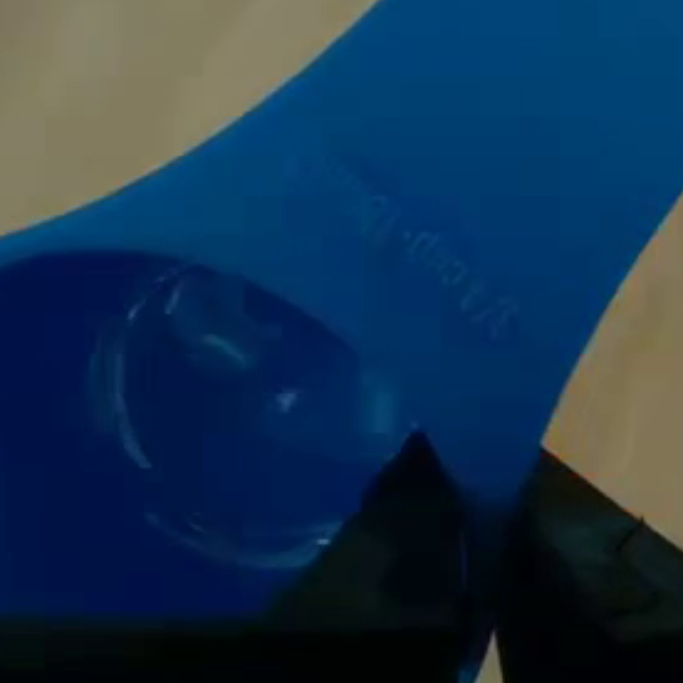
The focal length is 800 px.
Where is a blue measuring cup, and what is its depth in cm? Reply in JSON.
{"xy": [144, 384], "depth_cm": 13.3}
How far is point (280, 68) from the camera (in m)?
0.28
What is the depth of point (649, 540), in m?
0.07
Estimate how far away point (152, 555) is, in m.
0.13
